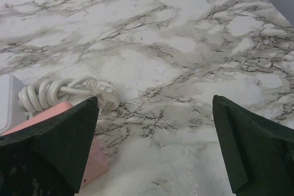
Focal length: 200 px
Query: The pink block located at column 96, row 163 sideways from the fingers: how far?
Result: That's 5.5 cm to the left.
